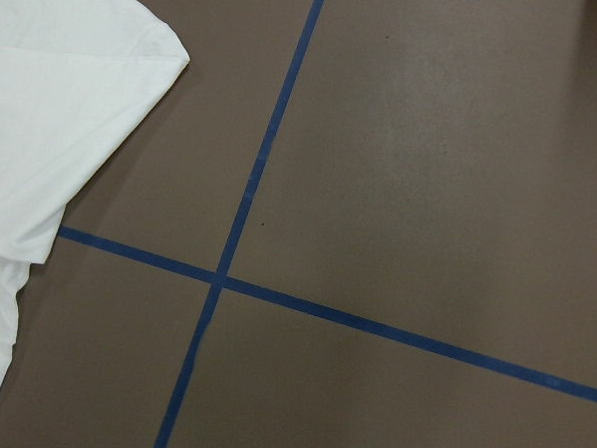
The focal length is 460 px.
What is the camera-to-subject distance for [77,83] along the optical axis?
44.5cm

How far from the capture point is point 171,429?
369 millimetres

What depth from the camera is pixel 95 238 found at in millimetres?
408

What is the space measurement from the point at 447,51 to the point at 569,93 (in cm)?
11.6

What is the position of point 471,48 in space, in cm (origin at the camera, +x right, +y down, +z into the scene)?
(16.3, -16.5, 42.8)

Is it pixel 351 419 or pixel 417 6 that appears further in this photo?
pixel 417 6

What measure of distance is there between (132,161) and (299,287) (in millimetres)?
193

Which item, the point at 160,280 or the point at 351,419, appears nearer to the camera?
the point at 351,419

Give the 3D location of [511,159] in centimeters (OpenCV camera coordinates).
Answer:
(18.7, -5.7, 40.1)

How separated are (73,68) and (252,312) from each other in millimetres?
296

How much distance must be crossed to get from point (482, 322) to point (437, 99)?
201 millimetres

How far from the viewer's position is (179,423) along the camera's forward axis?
0.369 meters

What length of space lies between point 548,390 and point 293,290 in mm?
215

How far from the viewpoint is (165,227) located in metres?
0.407

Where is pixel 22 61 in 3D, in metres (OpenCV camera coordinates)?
(-0.272, -0.160, 0.454)

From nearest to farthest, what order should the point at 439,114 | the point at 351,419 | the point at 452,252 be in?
the point at 351,419 < the point at 452,252 < the point at 439,114

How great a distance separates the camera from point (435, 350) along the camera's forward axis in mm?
370

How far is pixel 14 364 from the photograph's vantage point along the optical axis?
387 millimetres

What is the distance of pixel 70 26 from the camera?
1.511 feet

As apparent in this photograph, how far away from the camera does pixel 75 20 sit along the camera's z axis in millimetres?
462

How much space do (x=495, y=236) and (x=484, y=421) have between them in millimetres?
147

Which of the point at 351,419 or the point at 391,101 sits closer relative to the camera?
the point at 351,419

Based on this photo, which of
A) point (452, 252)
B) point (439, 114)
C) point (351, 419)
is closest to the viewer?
point (351, 419)
